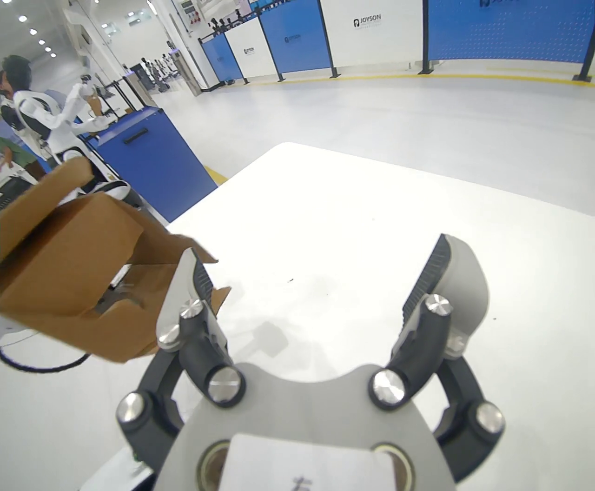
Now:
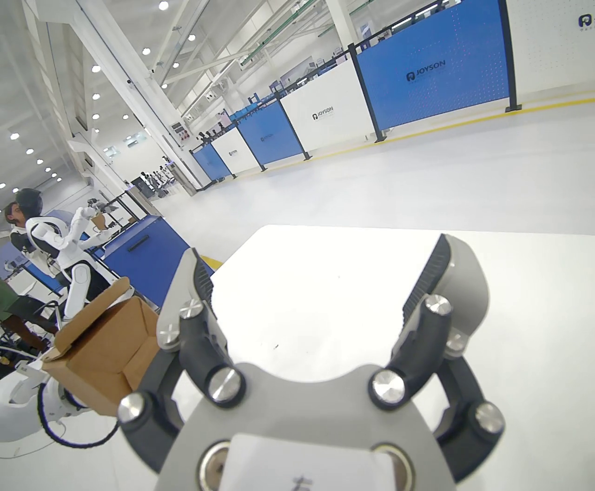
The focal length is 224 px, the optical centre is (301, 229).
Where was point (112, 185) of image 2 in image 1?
[110, 69]
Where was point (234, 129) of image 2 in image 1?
[254, 20]
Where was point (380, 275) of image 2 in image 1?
[424, 227]
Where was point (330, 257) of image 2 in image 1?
[363, 193]
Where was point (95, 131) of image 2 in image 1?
[94, 1]
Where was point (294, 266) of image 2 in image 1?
[318, 196]
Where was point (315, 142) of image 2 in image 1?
[348, 58]
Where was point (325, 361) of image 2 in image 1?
[347, 307]
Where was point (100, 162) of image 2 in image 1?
[98, 40]
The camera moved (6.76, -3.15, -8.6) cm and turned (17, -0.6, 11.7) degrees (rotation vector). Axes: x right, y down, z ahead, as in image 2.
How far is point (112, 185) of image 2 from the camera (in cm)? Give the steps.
In image 1: (110, 69)
Lens distortion: too large to triangulate
Depth ~ 532.6 cm
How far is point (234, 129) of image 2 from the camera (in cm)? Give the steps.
In image 1: (254, 20)
Lens distortion: too large to triangulate
Depth ~ 464.5 cm
